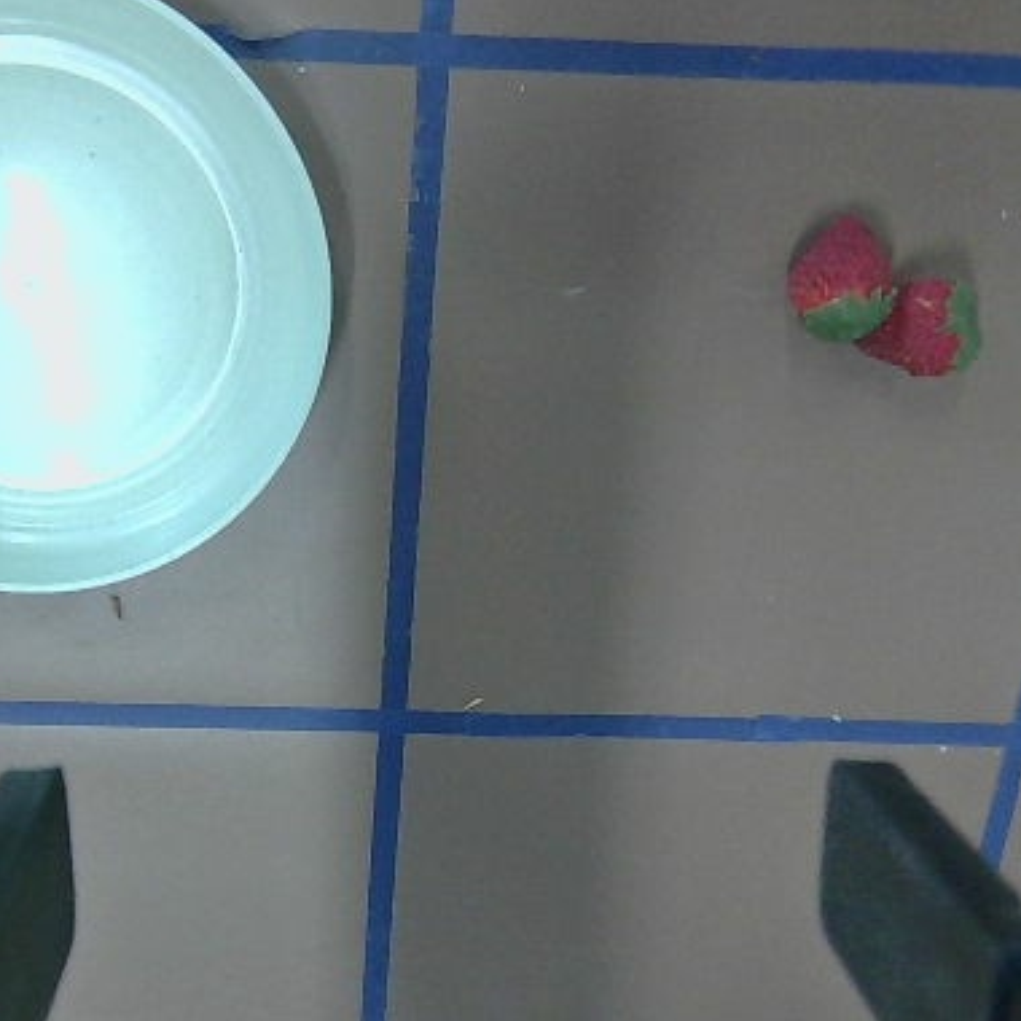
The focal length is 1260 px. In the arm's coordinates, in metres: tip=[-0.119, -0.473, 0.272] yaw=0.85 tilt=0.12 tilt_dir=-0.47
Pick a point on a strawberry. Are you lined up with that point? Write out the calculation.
Strawberry: pixel (836, 280)
Where the gripper would land: (380, 339)
Offset right in the picture ≈ 0.141 m
Offset up in the picture ≈ 0.021 m
Picture right, in the arm's axes = (cos(yaw), sin(yaw)) = (cos(0.85), sin(0.85)) = (0.660, 0.751)
Picture up, in the arm's axes = (-sin(yaw), cos(yaw)) = (-0.751, 0.660)
Move = offset right × picture right + offset up × picture up = 0.141 × (0.660, 0.751) + 0.021 × (-0.751, 0.660) = (0.077, 0.120) m
New position = tip + move = (-0.119, -0.473) + (0.077, 0.120) = (-0.042, -0.353) m
Distance to move = √(0.077² + 0.120²) = 0.143 m
Lined up (within 0.02 m)? 0.143 ≥ 0.02, so no
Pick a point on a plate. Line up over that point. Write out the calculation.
Plate: pixel (6, 240)
Where the gripper would land: (380, 339)
Offset right in the picture ≈ -0.118 m
Offset up in the picture ≈ 0.036 m
Picture right, in the arm's axes = (cos(yaw), sin(yaw)) = (cos(0.85), sin(0.85)) = (0.660, 0.751)
Picture up, in the arm's axes = (-sin(yaw), cos(yaw)) = (-0.751, 0.660)
Move = offset right × picture right + offset up × picture up = -0.118 × (0.660, 0.751) + 0.036 × (-0.751, 0.660) = (-0.105, -0.065) m
New position = tip + move = (-0.119, -0.473) + (-0.105, -0.065) = (-0.224, -0.538) m
Distance to move = √((-0.105)² + (-0.065)²) = 0.123 m
Lined up already (within 0.02 m)? 0.123 ≥ 0.02, so no
